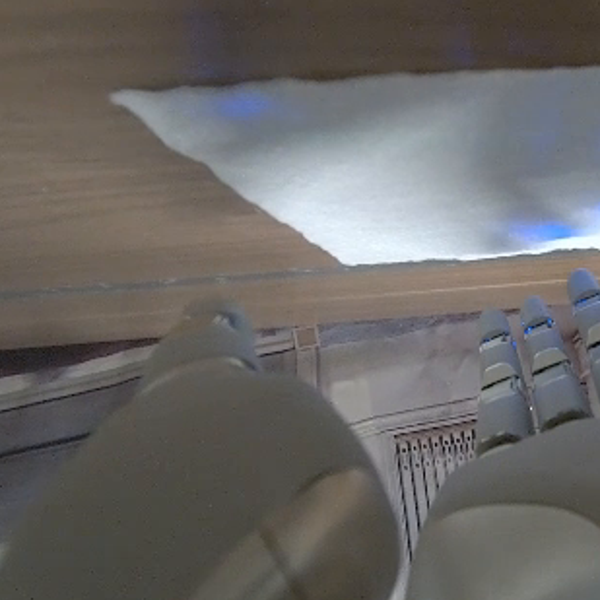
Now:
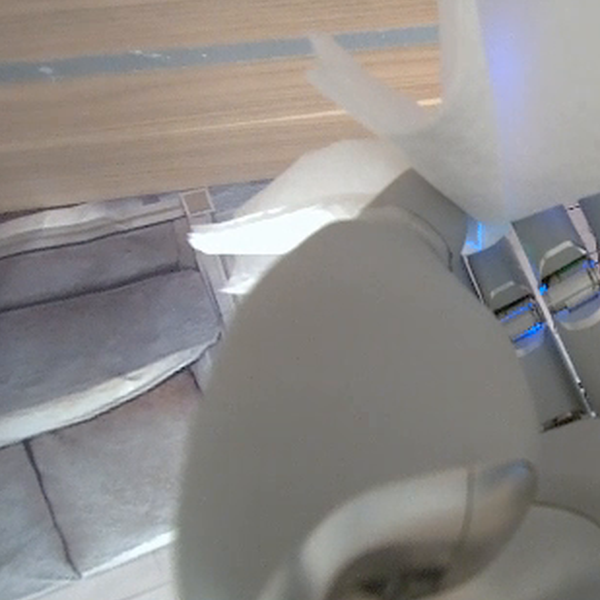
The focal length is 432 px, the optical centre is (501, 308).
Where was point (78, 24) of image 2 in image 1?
[261, 259]
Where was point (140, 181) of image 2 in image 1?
[265, 322]
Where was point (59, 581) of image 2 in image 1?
out of view
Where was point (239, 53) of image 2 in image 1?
[378, 265]
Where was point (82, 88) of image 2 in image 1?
[246, 284]
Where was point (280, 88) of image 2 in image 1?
[403, 279]
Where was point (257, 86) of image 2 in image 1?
[384, 279]
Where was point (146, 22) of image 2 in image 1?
[313, 256]
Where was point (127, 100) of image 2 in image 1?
[277, 288]
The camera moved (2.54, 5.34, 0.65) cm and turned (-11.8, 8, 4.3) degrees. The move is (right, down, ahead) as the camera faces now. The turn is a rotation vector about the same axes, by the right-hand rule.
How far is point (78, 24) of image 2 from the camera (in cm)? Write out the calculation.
Same point in image 1: (261, 259)
Lens distortion: small, but non-square pixels can throw off triangulation
Depth: about 17.3 cm
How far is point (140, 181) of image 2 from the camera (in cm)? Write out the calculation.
Same point in image 1: (265, 322)
Lens distortion: small, but non-square pixels can throw off triangulation
Depth: about 39.5 cm
